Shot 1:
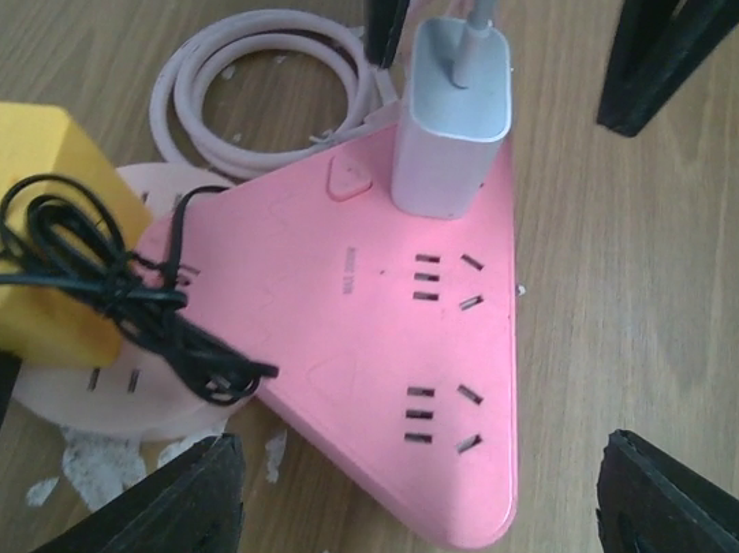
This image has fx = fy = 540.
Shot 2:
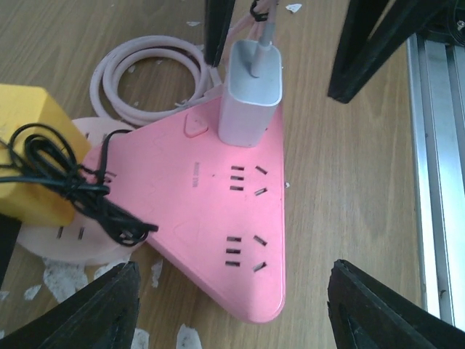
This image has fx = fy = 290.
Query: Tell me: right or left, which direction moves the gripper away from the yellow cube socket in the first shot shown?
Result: right
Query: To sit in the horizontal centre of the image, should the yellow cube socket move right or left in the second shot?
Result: right
